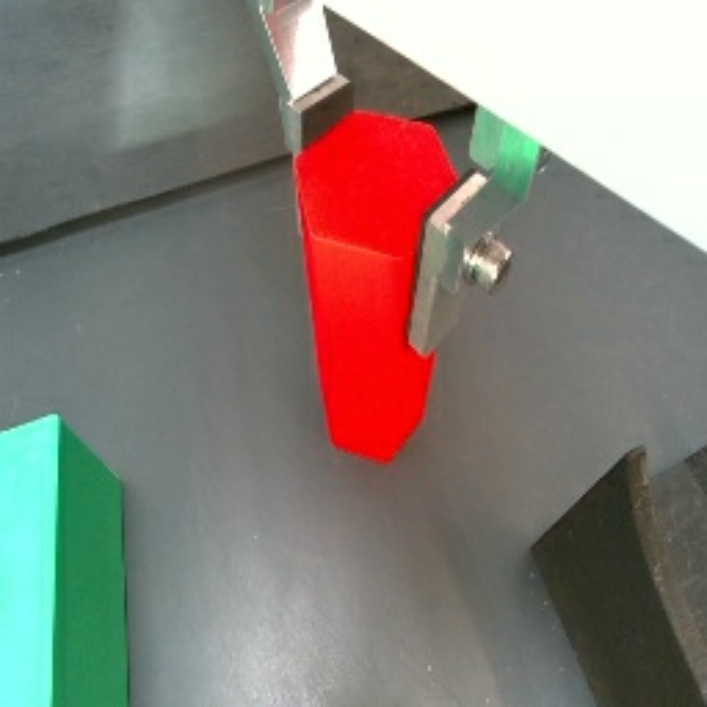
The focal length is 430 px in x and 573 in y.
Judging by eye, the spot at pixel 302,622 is 170 mm from the camera.
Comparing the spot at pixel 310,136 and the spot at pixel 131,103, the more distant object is the spot at pixel 131,103.
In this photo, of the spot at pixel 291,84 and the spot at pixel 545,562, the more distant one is the spot at pixel 545,562.
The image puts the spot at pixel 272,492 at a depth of 192 mm.
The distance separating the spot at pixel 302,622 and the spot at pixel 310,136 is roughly 136 mm.
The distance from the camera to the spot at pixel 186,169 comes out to 261 mm.
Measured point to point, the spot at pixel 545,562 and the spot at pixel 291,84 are 161 mm apart.
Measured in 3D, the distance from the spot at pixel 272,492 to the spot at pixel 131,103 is 188 mm.
